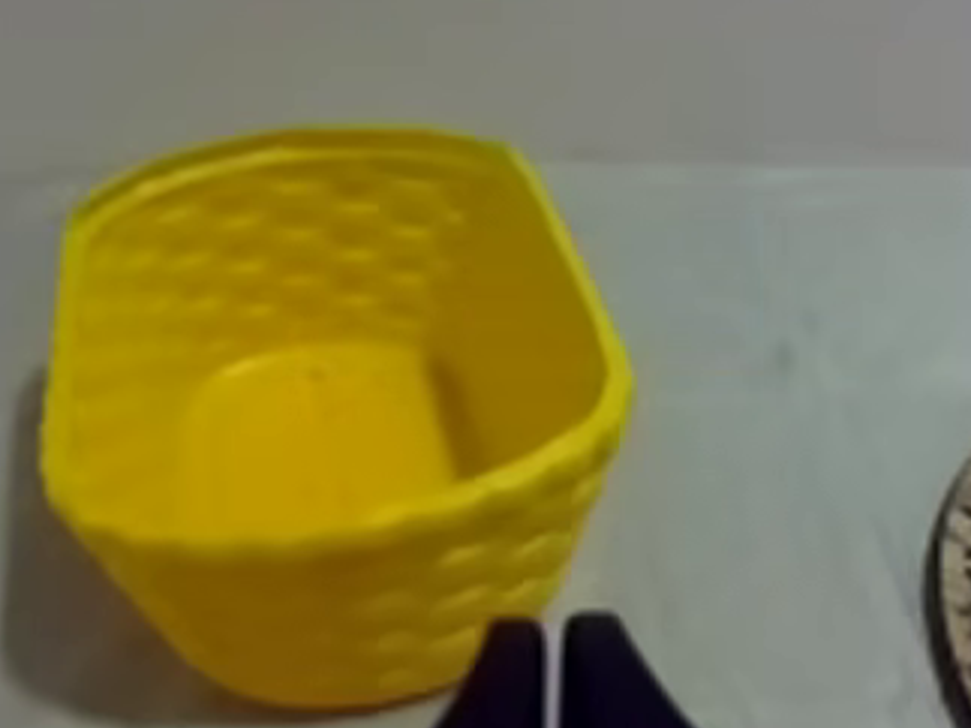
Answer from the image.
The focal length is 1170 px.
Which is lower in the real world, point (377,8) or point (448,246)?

The one that's lower is point (448,246).

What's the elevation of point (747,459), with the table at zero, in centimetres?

Measured up from the table, point (747,459) is at 0.0 cm.

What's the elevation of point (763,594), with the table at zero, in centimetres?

Point (763,594) is 0.0 cm above the table.

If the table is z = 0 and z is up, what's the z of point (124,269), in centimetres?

Point (124,269) is 8.2 cm above the table.

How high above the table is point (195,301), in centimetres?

Point (195,301) is 4.6 cm above the table.

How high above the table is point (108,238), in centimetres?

Measured up from the table, point (108,238) is at 9.8 cm.

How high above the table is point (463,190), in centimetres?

Measured up from the table, point (463,190) is at 9.1 cm.

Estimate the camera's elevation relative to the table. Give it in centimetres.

The lens's height over the table is 35.4 cm.

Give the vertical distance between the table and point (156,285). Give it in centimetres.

Measured up from the table, point (156,285) is at 6.3 cm.

